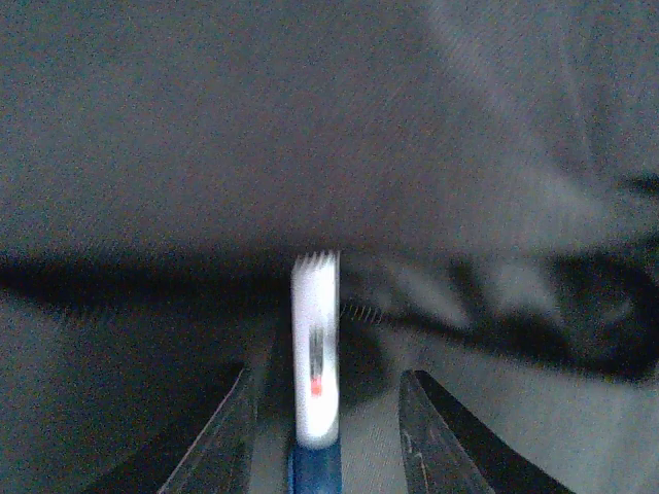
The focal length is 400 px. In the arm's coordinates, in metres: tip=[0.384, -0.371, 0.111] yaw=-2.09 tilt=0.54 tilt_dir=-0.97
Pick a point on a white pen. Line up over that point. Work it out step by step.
White pen: at (316, 351)
Going straight down, the gripper lands at: (328, 394)
Error right in the image ≈ -0.004 m
Error up in the image ≈ 0.011 m
Image right, in the arm's axes = (cos(yaw), sin(yaw)) = (cos(-2.09), sin(-2.09)) = (-0.496, -0.868)
Image up, in the arm's axes = (-sin(yaw), cos(yaw)) = (0.868, -0.496)
Move = error right · image right + error up · image up = -0.004 · (-0.496, -0.868) + 0.011 · (0.868, -0.496) = (0.012, -0.002) m
Goal = tip + move = (0.384, -0.371) + (0.012, -0.002) = (0.396, -0.373) m
Length of the move = √(0.012² + (-0.002)²) = 0.012 m
Lined up to begin with (within 0.02 m)? 0.012 < 0.02, so yes
